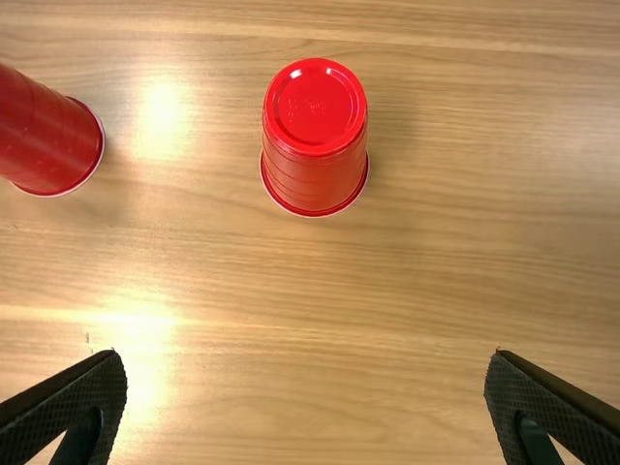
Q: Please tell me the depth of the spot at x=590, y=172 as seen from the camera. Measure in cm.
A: 33.3 cm
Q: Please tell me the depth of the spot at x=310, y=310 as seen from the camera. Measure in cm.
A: 32.2 cm
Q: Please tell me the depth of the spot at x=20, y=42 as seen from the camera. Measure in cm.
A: 35.6 cm
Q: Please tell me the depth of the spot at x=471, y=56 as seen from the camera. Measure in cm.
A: 34.8 cm
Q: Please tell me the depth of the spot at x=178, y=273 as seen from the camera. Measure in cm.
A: 32.7 cm
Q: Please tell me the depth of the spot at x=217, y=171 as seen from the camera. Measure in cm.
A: 33.8 cm
